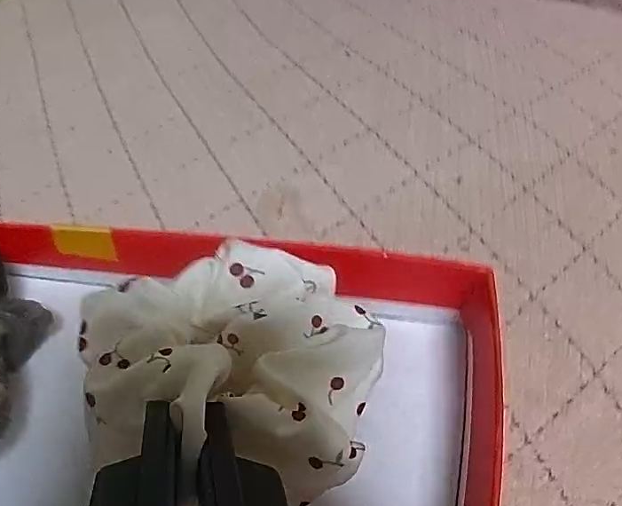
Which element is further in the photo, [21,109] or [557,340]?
[21,109]

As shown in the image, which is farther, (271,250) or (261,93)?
(261,93)

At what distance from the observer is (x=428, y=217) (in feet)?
0.677

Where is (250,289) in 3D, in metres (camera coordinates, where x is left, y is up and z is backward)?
(0.016, -0.010, -0.147)

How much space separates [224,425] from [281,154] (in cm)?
15.1

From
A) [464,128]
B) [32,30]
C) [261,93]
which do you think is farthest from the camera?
[32,30]

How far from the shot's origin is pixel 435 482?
0.141 m

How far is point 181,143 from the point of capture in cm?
24.7

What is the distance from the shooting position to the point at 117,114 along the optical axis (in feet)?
0.874

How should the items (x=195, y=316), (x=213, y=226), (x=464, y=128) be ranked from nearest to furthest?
(x=195, y=316) < (x=213, y=226) < (x=464, y=128)

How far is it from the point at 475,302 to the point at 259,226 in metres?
0.090

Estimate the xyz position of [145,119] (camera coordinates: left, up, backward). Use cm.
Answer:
(8.1, 6.8, -26.2)

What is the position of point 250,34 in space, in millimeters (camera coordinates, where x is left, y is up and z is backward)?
(31, 130, -306)

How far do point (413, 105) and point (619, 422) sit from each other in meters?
0.165

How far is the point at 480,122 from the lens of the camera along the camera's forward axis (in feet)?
0.786

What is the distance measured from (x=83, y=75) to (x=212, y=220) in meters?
0.153

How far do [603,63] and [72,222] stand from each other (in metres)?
0.295

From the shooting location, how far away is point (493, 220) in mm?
203

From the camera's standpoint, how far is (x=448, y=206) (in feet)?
0.685

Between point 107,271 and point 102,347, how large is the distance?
0.198 feet

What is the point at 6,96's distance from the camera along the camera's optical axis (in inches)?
11.58

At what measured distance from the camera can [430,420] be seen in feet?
0.499

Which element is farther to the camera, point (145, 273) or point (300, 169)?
point (300, 169)
